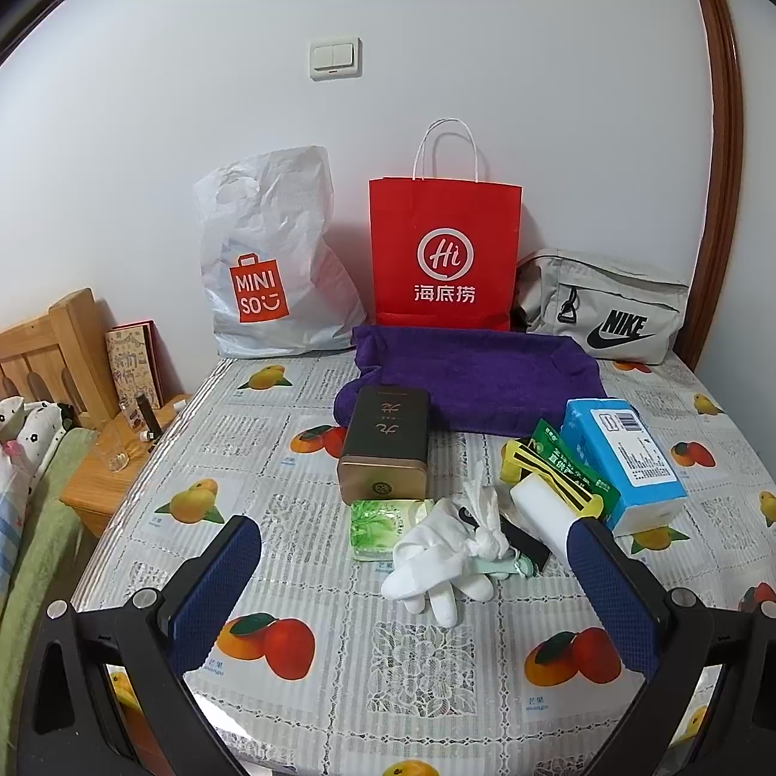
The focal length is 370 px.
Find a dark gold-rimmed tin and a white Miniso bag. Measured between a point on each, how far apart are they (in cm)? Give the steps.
Dark gold-rimmed tin: at (384, 442), depth ~ 33.4 cm
White Miniso bag: at (271, 256), depth ~ 44.0 cm
Offset in the image plane ~ 29.4 cm
Depth offset = 44.0 - 33.4 = 10.6 cm
Straight-line distance = sqrt(offset in the image plane**2 + depth offset**2) = sqrt(29.4**2 + 10.6**2) = 31.3 cm
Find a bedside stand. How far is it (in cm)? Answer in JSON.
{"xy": [120, 478], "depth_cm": 55.4}
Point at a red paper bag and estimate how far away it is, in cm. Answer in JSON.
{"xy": [443, 251], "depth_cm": 51.8}
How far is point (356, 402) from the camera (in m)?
0.38
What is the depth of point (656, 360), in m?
0.59
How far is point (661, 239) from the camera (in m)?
0.59
